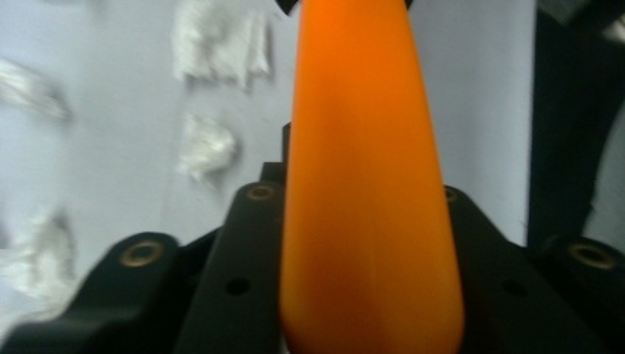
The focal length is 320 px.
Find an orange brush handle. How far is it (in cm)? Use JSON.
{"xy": [372, 301], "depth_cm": 6.0}
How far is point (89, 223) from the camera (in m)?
0.175
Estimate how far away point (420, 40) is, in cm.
18.9
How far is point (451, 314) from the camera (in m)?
0.061
